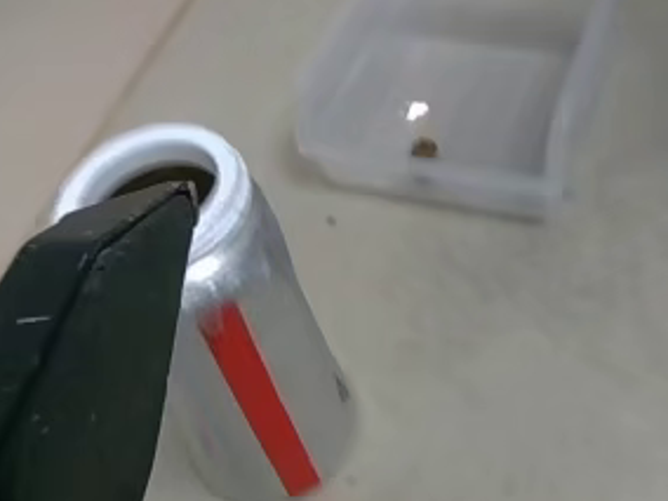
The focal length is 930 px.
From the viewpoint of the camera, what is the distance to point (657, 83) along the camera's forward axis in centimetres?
33.6

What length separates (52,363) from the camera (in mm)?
69

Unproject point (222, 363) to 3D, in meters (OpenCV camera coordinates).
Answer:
(-0.026, 0.026, 0.224)

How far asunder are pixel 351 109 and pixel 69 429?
0.301 metres

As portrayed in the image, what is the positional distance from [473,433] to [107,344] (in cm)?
20.7

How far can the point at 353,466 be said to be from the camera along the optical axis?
0.275 m

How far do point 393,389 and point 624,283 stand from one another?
0.080m

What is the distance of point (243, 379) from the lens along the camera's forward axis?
0.754 feet

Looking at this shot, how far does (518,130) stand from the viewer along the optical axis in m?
0.337

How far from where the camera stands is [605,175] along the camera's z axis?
1.038 feet

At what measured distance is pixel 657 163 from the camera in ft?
1.031

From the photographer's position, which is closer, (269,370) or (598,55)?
(269,370)

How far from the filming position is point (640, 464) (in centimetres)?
25.4

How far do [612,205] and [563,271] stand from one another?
0.103ft

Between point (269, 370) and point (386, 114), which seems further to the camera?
point (386, 114)

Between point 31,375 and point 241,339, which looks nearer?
point 31,375

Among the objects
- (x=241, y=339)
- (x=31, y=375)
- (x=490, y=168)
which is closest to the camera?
(x=31, y=375)

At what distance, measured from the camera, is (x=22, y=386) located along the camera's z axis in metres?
0.066

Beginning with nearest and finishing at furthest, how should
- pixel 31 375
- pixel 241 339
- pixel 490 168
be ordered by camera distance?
pixel 31 375 < pixel 241 339 < pixel 490 168

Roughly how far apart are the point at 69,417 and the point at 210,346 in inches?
5.80

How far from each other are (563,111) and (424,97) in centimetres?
5.9

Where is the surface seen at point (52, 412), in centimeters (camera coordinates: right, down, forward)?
(-2.0, 1.1, 6.9)

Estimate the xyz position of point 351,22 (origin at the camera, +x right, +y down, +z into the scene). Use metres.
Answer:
(0.007, -0.094, 0.376)
